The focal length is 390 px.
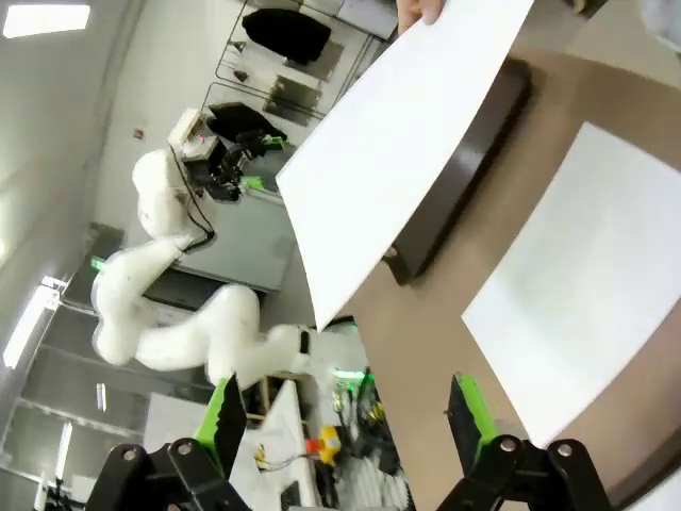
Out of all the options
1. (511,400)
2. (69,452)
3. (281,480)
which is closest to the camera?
(511,400)

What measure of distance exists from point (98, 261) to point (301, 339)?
4.16 metres

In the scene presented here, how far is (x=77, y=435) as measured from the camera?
7.628 feet

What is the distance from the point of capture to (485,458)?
8.3 cm

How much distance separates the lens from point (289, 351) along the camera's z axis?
0.87 metres

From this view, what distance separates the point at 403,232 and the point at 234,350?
0.44 metres

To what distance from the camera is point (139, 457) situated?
0.281ft

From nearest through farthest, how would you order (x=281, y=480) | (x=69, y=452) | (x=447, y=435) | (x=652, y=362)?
1. (x=652, y=362)
2. (x=447, y=435)
3. (x=281, y=480)
4. (x=69, y=452)

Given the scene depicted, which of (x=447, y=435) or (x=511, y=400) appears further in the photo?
(x=447, y=435)

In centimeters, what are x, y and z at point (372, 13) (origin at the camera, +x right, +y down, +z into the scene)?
(29.0, -235.5, 306.9)

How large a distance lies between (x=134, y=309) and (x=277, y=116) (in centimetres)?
334.9

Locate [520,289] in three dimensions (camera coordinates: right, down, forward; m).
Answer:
(0.206, 0.029, 0.409)

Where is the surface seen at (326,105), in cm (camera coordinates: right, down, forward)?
(-16.6, -165.2, 378.5)

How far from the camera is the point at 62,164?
2.73 metres

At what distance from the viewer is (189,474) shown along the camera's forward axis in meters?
0.08

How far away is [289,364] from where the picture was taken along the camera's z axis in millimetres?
876

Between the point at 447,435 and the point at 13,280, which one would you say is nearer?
the point at 447,435

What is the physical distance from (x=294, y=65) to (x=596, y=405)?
12.847 feet

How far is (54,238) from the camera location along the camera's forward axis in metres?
3.01

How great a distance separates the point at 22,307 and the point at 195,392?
6.003ft

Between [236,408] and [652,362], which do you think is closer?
[236,408]

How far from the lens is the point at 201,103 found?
11.881 ft

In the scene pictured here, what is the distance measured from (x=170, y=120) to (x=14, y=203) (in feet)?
6.71
